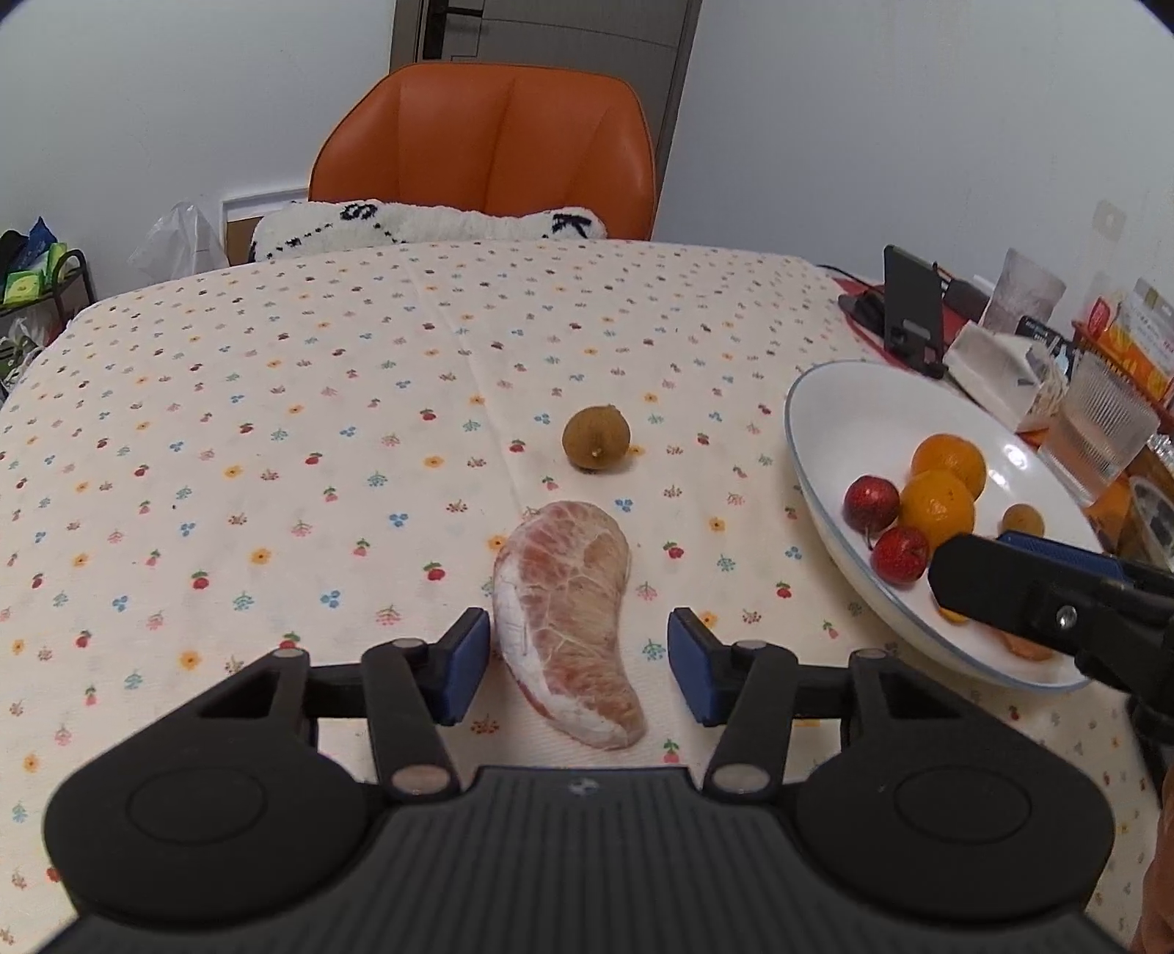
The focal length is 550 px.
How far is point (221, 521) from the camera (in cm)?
18.1
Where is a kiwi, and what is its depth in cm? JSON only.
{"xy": [596, 439], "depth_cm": 22.0}
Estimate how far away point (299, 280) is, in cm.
33.6
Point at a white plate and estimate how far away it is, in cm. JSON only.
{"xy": [858, 419], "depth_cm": 26.3}
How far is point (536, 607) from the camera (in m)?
0.156
